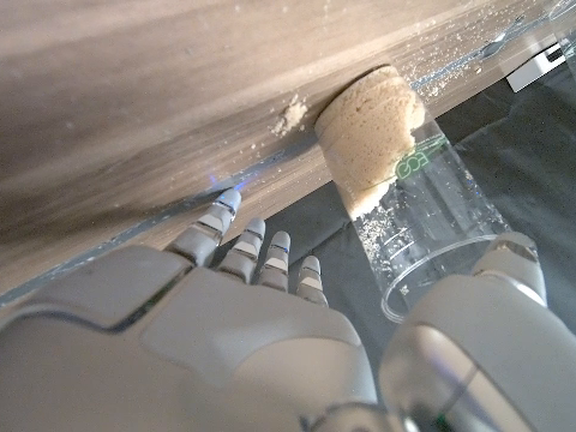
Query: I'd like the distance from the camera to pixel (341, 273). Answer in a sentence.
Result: In this image, the depth of pixel (341, 273) is roughly 469 millimeters.
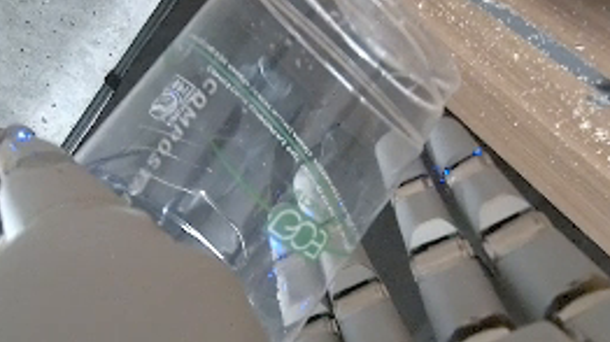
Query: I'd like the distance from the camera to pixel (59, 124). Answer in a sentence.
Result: In this image, the depth of pixel (59, 124) is roughly 993 millimeters.
